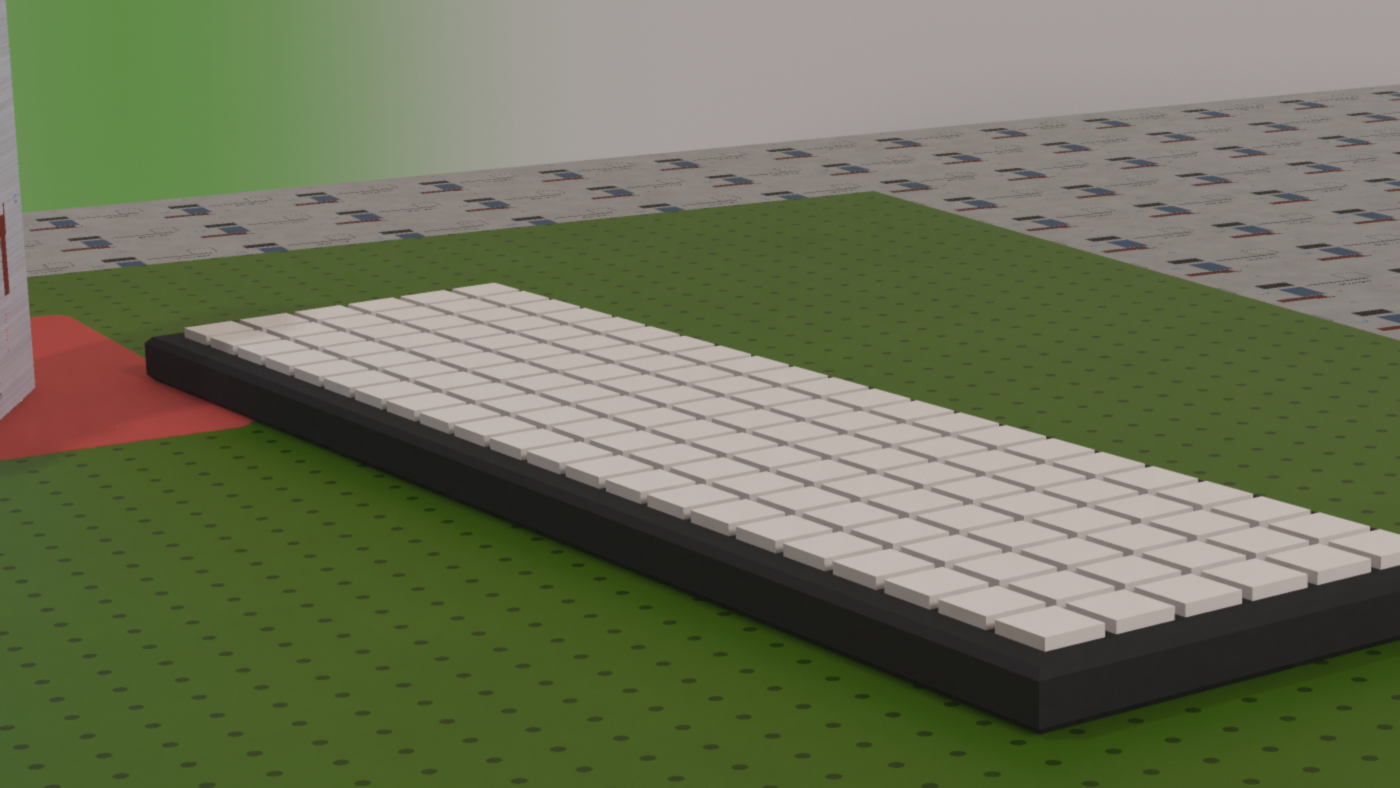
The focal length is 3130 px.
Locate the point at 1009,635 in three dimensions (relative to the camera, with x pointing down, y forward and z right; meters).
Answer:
(0.050, 0.644, 0.064)

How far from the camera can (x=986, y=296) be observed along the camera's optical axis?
3.526 ft

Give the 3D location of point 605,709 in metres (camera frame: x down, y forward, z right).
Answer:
(0.066, 0.651, -0.020)

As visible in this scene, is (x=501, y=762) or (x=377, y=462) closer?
(x=501, y=762)

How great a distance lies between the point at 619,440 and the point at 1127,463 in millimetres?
132

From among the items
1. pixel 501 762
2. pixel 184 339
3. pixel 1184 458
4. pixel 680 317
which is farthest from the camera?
pixel 680 317

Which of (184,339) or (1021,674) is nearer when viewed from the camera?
(1021,674)

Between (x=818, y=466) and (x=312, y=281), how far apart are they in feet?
1.322

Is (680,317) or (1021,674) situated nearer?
(1021,674)

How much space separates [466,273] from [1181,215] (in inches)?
160.96

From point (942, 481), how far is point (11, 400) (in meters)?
0.321

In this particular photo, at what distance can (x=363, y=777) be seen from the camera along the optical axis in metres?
0.615

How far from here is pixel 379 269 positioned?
45.59 inches

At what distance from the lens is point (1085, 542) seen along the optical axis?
70.2cm

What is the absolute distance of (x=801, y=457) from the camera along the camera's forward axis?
78.7cm

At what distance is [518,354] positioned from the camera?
3.015 feet

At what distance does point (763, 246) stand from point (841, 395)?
0.334 m

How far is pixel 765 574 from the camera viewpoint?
70.1 cm

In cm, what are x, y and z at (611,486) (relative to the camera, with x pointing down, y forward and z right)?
(2.3, 76.9, -2.2)

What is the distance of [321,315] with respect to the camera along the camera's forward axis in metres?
0.985

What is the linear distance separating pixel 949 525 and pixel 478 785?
0.515ft

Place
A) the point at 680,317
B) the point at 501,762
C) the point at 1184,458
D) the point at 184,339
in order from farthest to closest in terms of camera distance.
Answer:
the point at 680,317
the point at 184,339
the point at 1184,458
the point at 501,762

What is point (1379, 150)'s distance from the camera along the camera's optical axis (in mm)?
5760
